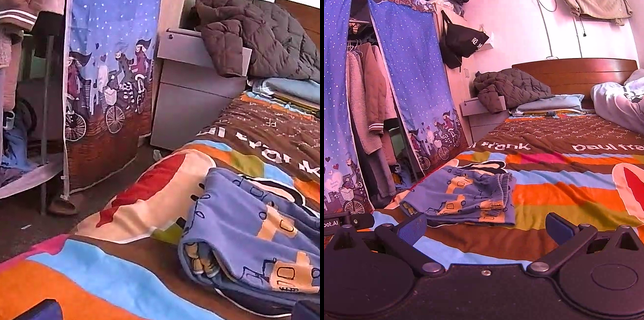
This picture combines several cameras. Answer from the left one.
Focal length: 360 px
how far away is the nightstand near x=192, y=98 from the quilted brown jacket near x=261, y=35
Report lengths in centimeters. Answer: about 44.4 cm
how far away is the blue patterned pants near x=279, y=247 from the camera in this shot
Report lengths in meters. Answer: about 0.322 m
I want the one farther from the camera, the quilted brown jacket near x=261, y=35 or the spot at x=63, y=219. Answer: the quilted brown jacket near x=261, y=35
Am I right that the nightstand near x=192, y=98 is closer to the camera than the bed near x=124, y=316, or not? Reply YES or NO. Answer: NO
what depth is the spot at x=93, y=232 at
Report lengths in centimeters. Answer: about 32.4 cm
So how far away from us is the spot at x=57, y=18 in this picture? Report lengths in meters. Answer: about 0.808 m
